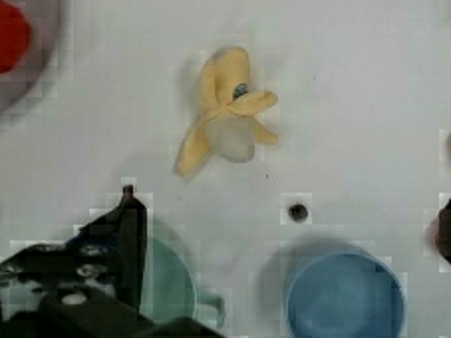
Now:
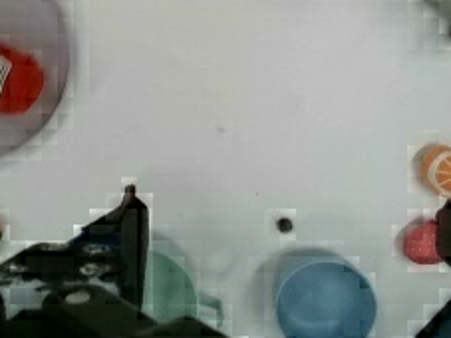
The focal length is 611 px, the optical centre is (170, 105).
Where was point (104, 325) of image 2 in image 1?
on the gripper
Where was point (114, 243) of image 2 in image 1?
on the gripper
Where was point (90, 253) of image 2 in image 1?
on the gripper
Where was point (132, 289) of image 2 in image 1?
on the gripper
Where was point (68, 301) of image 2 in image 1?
on the gripper
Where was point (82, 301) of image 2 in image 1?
on the gripper
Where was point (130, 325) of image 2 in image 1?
on the gripper
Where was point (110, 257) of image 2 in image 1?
on the gripper
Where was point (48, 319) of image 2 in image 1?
on the gripper
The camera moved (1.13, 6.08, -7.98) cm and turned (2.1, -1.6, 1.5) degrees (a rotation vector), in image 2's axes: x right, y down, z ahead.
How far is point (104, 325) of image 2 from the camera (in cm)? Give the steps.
In image 1: it moves with the camera, so can't triangulate
Estimated depth ~ 9.4 cm
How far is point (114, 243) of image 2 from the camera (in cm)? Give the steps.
In image 1: it moves with the camera, so can't triangulate
Estimated depth ~ 12.7 cm
